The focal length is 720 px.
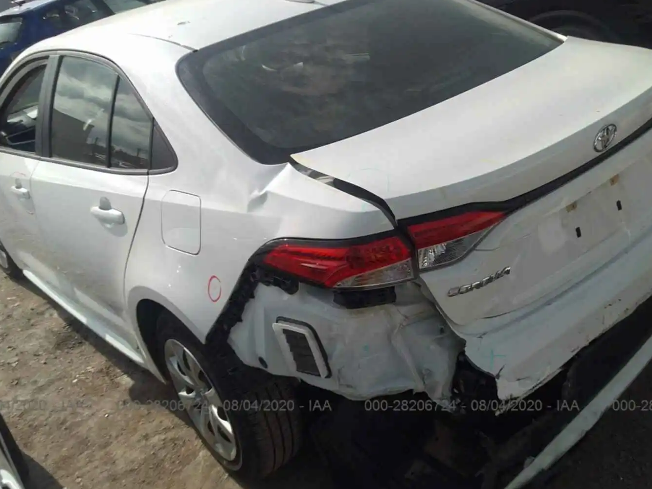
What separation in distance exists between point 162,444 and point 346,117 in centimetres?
181

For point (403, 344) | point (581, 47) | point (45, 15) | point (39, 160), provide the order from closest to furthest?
point (403, 344)
point (581, 47)
point (39, 160)
point (45, 15)

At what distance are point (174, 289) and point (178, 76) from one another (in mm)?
781

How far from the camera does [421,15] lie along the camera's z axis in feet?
10.0

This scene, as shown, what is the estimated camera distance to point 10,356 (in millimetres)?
4396

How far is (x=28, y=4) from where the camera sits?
10.2 metres

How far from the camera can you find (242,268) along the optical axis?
7.33ft

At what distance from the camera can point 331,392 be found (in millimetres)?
2629

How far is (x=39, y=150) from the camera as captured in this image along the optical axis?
3.54m

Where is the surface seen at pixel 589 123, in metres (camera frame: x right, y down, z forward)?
(0.82, -0.38, 2.18)

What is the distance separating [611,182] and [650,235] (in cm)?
29

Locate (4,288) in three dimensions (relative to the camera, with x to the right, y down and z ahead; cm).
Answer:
(-230, 32, 524)

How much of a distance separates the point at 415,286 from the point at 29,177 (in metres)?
2.37

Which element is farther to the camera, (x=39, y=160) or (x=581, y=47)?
(x=39, y=160)

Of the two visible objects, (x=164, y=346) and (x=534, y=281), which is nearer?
(x=534, y=281)

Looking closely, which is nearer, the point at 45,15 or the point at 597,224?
the point at 597,224

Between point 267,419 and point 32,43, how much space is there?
898cm

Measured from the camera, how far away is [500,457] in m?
2.17

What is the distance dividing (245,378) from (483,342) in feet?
3.09

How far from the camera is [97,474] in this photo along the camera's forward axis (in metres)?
3.27

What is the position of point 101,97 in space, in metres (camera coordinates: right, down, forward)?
(-0.95, -0.62, 3.05)

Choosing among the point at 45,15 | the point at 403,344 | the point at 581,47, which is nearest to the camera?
the point at 403,344

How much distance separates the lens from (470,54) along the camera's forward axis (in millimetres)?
2789
